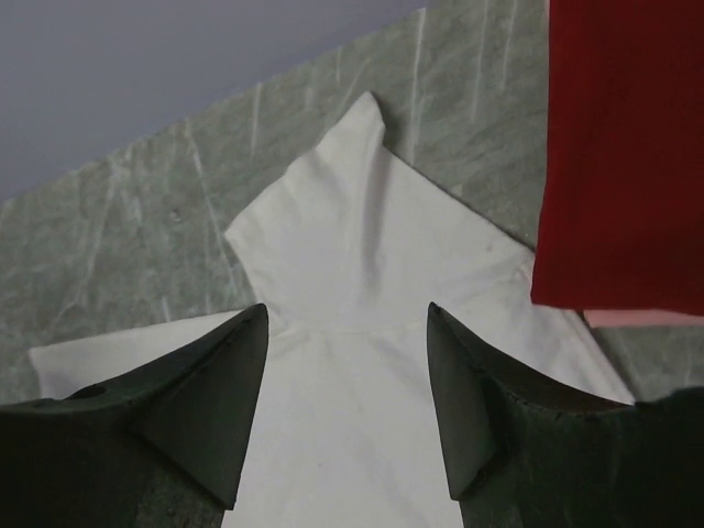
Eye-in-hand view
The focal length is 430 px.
depth of the spot at pixel (407, 477) relative to the spot at pixel (32, 31), how much more
A rough figure will do. about 6 centimetres
If you stretched a string from the red t-shirt located at (622, 154) straight to the spot at pixel (274, 207), how long would it be? A rough figure will do. about 25 centimetres
Between the spot at pixel (169, 382) and the red t-shirt located at (622, 154), what's closest to the camera? the spot at pixel (169, 382)
Depth reading at the spot at pixel (337, 319)? A rough figure will do. about 35 centimetres
Determine whether the spot at pixel (536, 100) is positioned at a distance of less than 40 centimetres from the camera. yep
